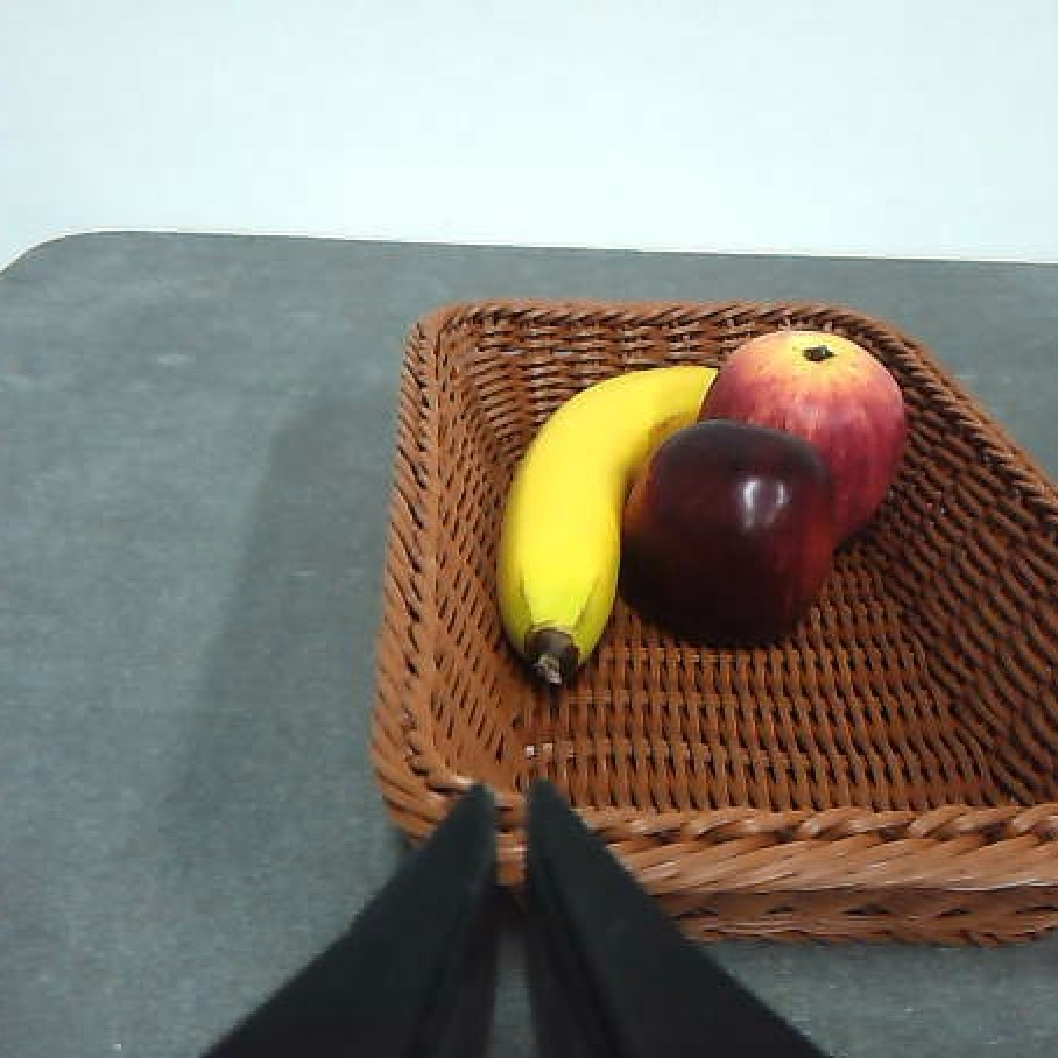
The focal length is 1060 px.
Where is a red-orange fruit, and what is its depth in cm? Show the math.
Position in the image: (816, 401)
Edges: (746, 348), (889, 482)
Size in the image = sqrt((889 - 746)**2 + (482 - 348)**2) = 196 px
Real size ~ 6.6 cm
Distance = focal length * real size / size in the image = 1060 * 6.6 / 196 = 35.7 cm
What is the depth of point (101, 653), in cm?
33.8
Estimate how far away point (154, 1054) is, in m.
0.23
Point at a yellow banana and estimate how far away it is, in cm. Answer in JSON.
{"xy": [581, 502], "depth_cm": 32.9}
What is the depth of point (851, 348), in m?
0.37
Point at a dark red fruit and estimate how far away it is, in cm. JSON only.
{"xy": [730, 530], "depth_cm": 30.8}
